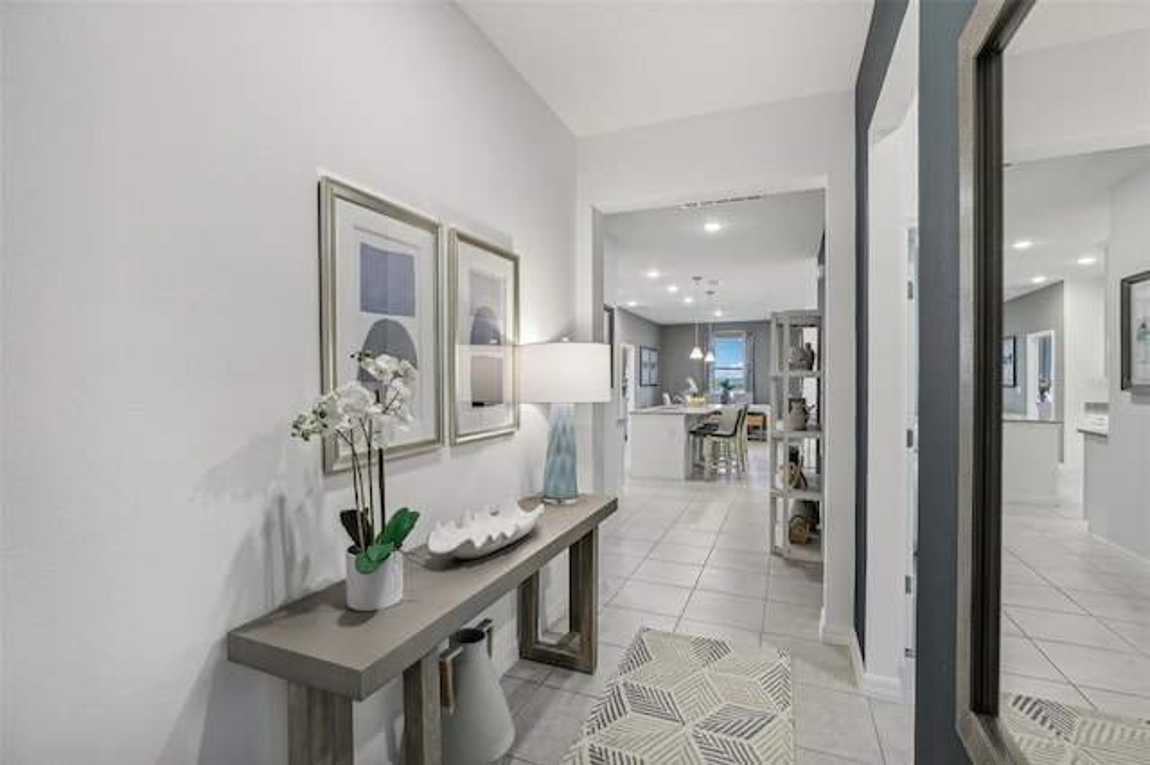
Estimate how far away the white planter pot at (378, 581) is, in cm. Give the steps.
Opposite edges: (355, 553), (355, 611)
Actual size ≈ 14.2 cm
Size in pixels = 611 - 553 = 58 px
Focal length ≈ 540 px
Distance = focal length × actual size / size in pixels = 540 × 14.2 / 58 = 132.2 cm
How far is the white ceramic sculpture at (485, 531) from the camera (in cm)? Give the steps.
Opposite edges: (426, 541), (543, 512)
Actual size ≈ 39.4 cm
Size in pixels = √((543 - 426)² + (541 - 512)²) = 121 px
Distance = focal length × actual size / size in pixels = 540 × 39.4 / 121 = 175.8 cm
